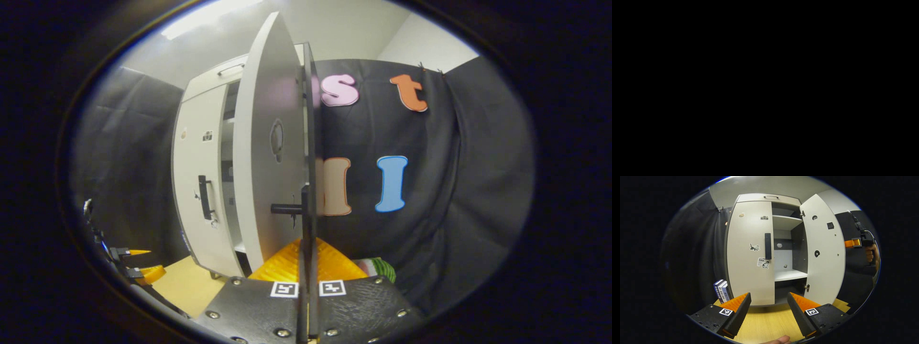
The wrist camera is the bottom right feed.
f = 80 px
How long would a straight line from pixel 802,264 to the black vertical handle near 767,245 be? In cm, please. Tell me briefly.
Looks like 34.3 centimetres.

Please tell me the depth of the black vertical handle near 767,245 as seen from the camera. In cm, please. Tell me briefly.
Roughly 33.9 centimetres from the viewpoint.

i need the depth for pixel 735,275
In cm, please. Tell me briefly.
The depth is 35.5 centimetres.

